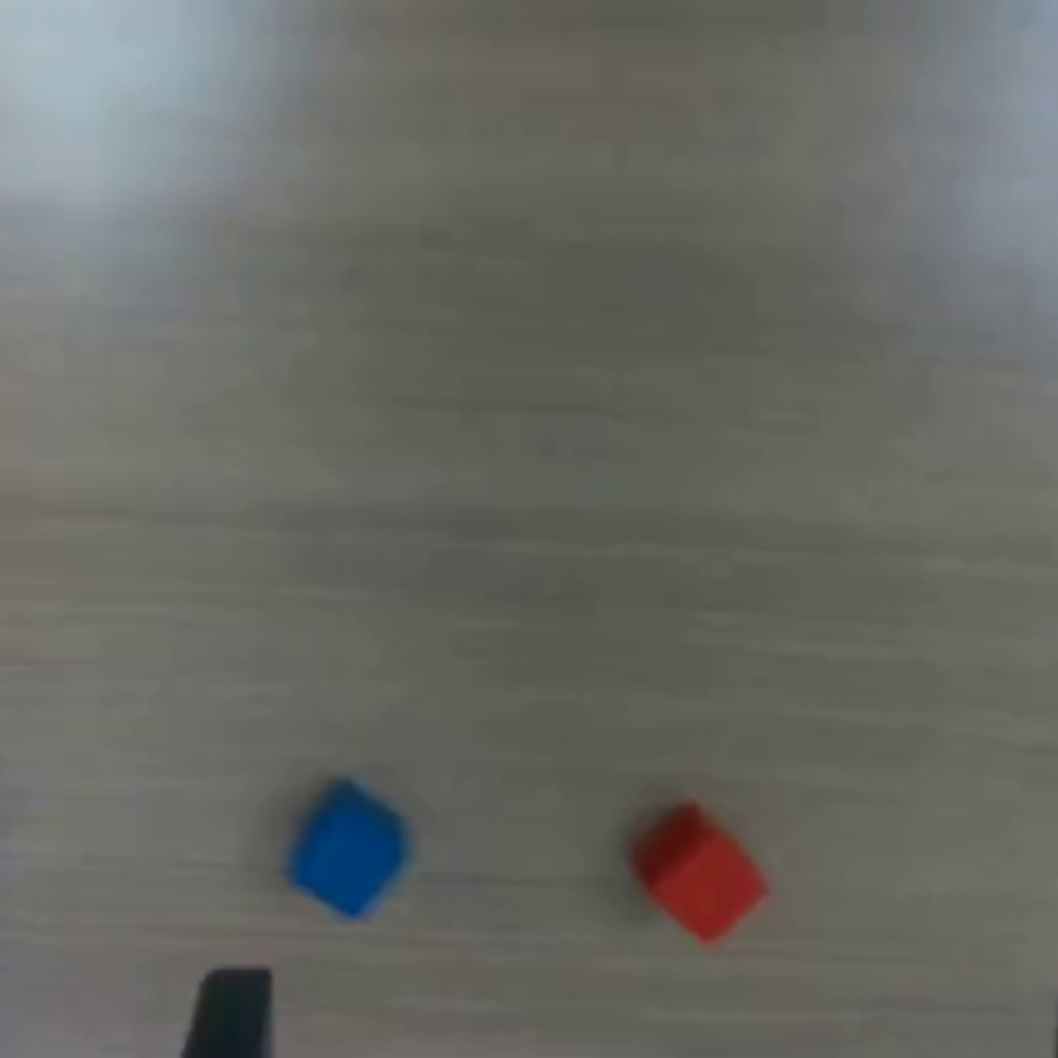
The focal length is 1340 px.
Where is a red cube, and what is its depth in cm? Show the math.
Position in the image: (697, 871)
Edge pixels: (654, 829), (741, 917)
Size in the image = sqrt((741 - 654)^2 + (917 - 829)^2) = 124 px
True size ≈ 3.6 cm
Depth = focal length * true size / size in the image = 1340 * 3.6 / 124 = 38.9 cm
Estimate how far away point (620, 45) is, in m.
0.365
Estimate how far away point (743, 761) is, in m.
0.406
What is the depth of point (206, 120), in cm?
36.7
